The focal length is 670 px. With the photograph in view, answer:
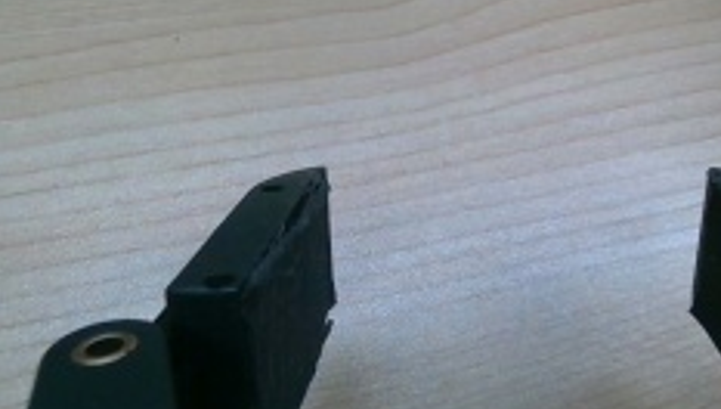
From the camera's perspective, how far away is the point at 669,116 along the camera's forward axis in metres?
0.14

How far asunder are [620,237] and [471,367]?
0.04 m

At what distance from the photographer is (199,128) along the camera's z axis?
0.483 ft

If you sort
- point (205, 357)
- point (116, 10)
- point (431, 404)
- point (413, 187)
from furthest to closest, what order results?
point (116, 10) → point (413, 187) → point (431, 404) → point (205, 357)

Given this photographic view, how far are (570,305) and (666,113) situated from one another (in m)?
0.05

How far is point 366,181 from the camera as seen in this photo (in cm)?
13.8

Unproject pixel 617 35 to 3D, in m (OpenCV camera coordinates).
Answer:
(0.062, -0.041, 0.155)

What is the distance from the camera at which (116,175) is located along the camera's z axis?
142 mm

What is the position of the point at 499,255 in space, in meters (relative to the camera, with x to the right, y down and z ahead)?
(0.027, 0.010, 0.129)

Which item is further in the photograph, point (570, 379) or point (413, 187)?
point (413, 187)

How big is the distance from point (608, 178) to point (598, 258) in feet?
0.06

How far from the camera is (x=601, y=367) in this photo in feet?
0.38

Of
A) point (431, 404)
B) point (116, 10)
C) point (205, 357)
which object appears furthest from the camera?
point (116, 10)

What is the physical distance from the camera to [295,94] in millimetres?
150

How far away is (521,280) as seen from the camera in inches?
4.95

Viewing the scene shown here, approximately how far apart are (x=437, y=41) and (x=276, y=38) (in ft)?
0.12

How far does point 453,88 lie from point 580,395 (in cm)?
7.1

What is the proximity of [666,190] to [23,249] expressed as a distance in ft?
0.42

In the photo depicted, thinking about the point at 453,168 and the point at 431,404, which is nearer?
the point at 431,404

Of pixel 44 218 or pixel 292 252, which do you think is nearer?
pixel 292 252

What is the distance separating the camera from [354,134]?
144mm

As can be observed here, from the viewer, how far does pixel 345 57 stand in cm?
15.5

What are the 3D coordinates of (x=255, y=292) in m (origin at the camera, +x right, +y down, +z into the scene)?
(-0.011, 0.009, 0.072)
